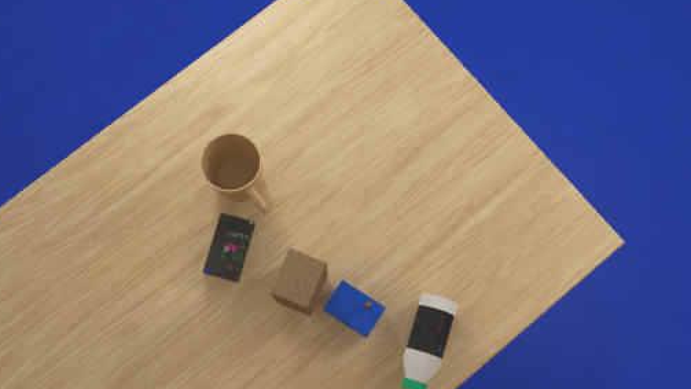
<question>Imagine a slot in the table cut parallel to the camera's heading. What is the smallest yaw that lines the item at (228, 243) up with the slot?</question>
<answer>13 deg</answer>
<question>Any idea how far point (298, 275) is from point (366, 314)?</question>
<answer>0.116 m</answer>
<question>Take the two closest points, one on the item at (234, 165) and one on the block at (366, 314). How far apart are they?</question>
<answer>0.125 m</answer>
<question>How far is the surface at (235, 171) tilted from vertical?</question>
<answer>90 deg</answer>
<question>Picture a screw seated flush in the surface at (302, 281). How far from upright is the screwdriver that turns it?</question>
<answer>0 deg</answer>
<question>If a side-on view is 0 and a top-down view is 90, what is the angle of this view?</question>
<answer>75 deg</answer>
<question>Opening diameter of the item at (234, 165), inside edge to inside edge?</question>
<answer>0.071 m</answer>
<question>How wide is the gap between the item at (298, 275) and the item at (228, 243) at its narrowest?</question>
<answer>0.056 m</answer>
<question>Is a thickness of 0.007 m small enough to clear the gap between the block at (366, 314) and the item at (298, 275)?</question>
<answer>yes</answer>
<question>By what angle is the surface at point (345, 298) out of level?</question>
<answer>0 deg</answer>
